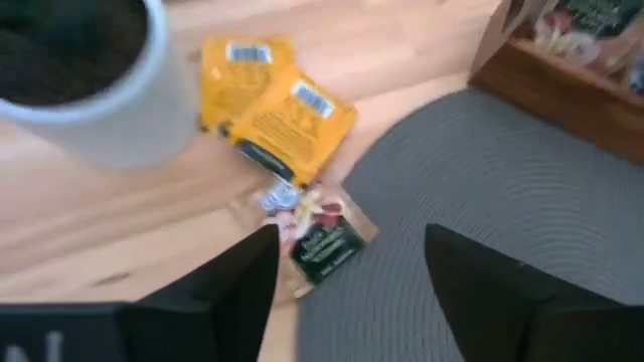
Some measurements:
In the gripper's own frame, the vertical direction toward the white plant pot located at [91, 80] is up.
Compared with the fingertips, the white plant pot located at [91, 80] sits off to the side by 12.2 cm to the left.
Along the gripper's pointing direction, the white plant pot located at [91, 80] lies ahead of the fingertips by 6.5 cm.
